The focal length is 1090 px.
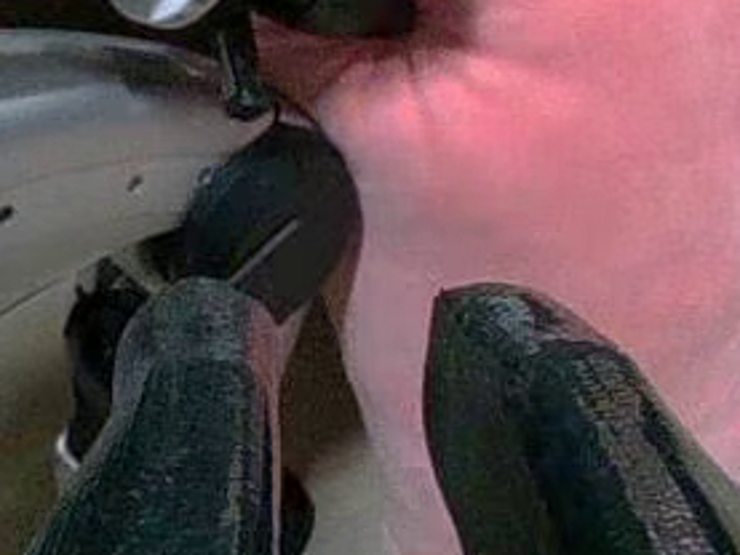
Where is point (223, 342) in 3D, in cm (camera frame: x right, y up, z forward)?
(-1.1, -0.5, 8.1)

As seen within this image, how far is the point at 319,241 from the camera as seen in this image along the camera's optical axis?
1.325ft

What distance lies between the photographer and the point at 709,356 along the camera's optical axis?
19.18 inches

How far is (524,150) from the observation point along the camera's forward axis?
389 mm

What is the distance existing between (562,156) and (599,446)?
0.333 m

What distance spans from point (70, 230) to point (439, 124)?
13.2 cm

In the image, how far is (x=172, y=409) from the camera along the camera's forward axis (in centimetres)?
7.2

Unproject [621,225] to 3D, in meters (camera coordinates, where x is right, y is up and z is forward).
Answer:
(0.094, 0.020, 0.420)

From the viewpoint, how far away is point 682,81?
398mm

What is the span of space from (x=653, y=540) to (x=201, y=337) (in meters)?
0.035

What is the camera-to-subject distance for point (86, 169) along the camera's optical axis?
32.7 cm

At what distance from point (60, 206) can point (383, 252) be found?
0.445ft

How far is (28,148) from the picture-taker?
1.005ft

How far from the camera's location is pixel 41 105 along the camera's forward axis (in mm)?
311

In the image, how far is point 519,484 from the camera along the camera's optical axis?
0.076m

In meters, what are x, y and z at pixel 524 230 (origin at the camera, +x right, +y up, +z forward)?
(0.056, 0.017, 0.408)

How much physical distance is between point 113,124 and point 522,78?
14.1cm
